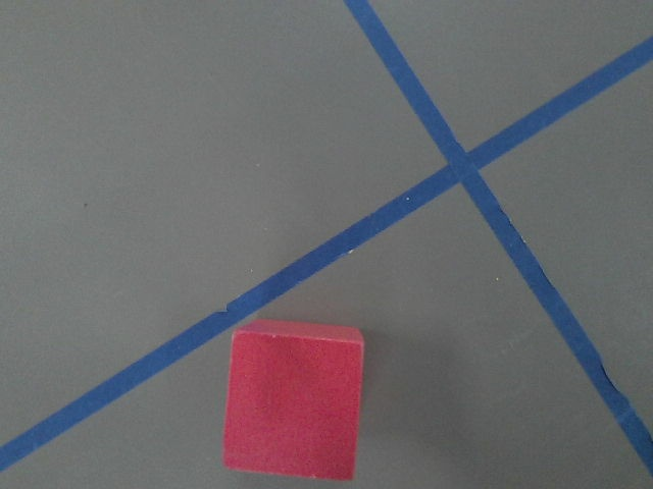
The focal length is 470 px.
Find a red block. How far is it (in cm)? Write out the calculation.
Pixel: (296, 372)
Endpoints: (227, 393), (359, 404)
Apparent size = sqrt((359 - 227)**2 + (404 - 393)**2) = 132 px
True size ~ 4.9 cm
Distance = focal length * true size / apparent size = 470 * 4.9 / 132 = 17.4 cm
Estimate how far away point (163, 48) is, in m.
0.228
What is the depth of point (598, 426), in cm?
21.9
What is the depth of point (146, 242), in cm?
22.4
